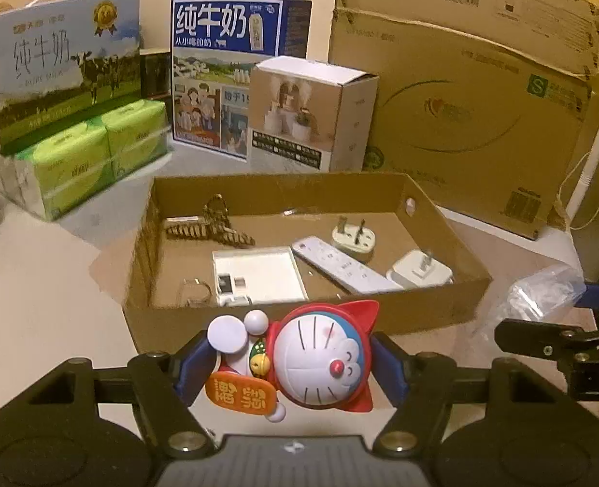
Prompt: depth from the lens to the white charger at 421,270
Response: approx. 36.8cm

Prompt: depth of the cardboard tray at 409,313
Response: approx. 31.6cm

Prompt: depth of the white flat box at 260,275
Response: approx. 37.9cm

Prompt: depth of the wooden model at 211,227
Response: approx. 42.4cm

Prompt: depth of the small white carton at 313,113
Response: approx. 42.0cm

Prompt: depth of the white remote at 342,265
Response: approx. 38.7cm

